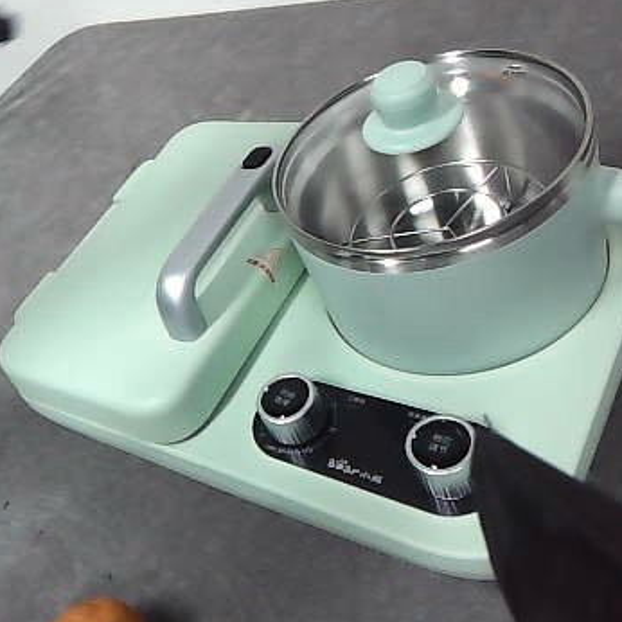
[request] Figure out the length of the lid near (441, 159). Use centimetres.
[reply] 15 cm
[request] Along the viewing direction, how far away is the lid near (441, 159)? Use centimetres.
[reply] 42 cm
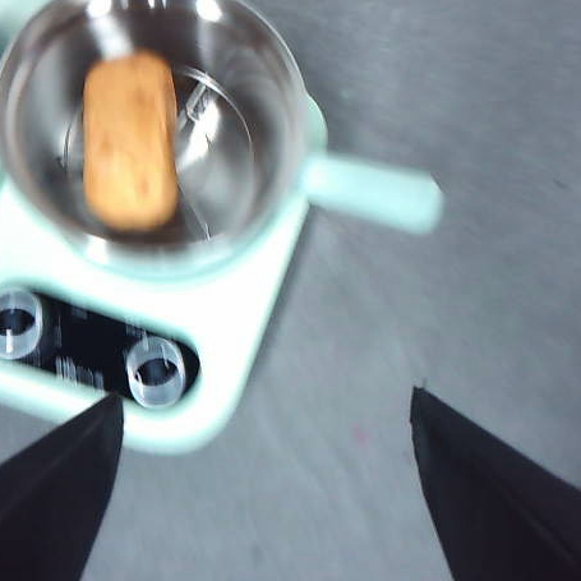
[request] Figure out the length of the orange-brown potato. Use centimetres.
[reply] 9 cm
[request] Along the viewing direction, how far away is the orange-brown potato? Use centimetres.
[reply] 28 cm
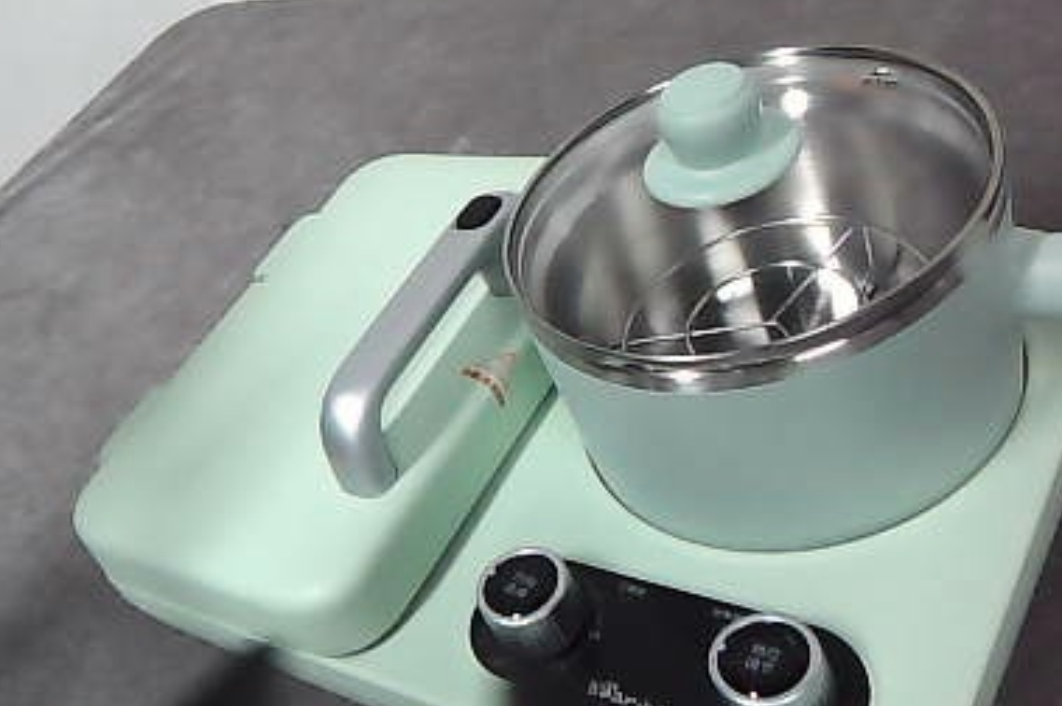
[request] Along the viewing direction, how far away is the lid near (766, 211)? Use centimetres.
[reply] 40 cm
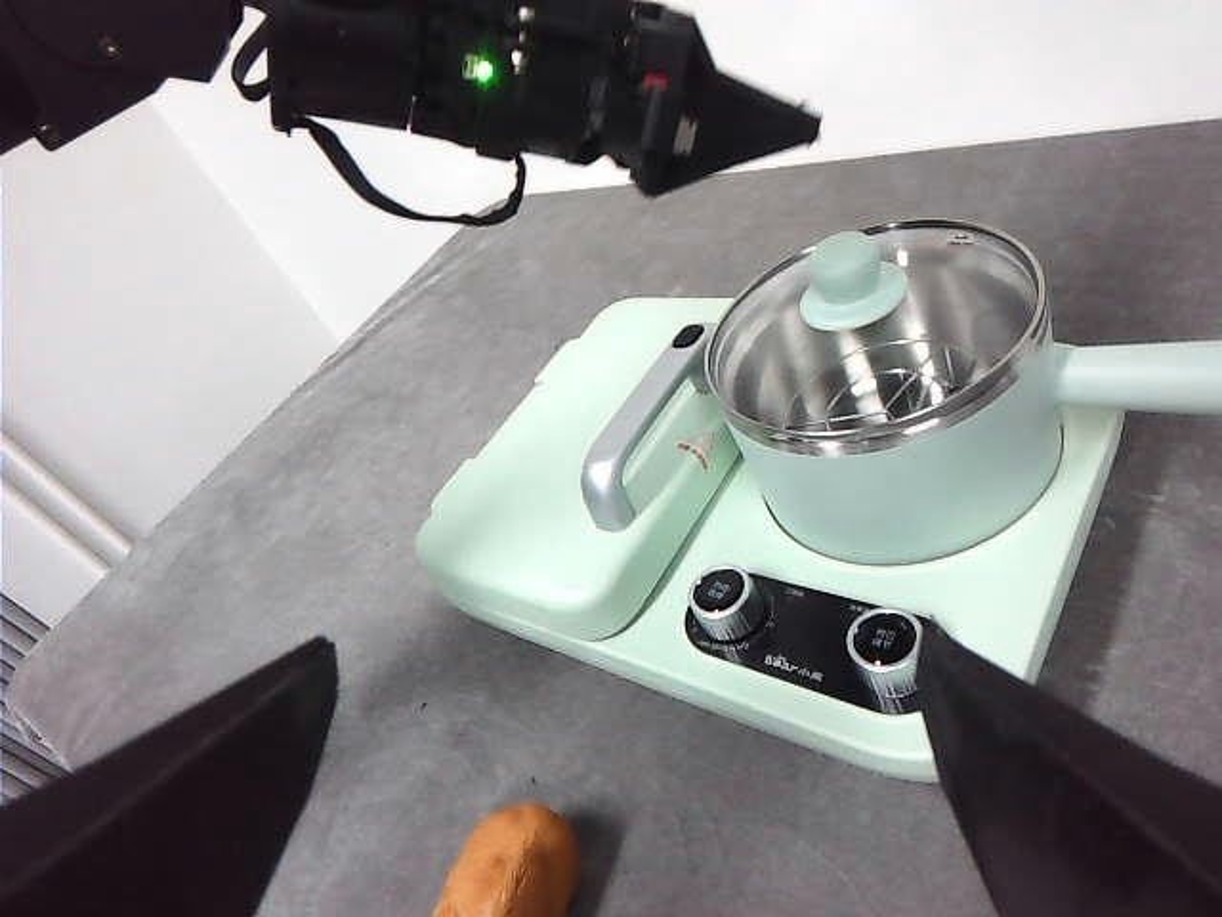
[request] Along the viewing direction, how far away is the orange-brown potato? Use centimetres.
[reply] 39 cm
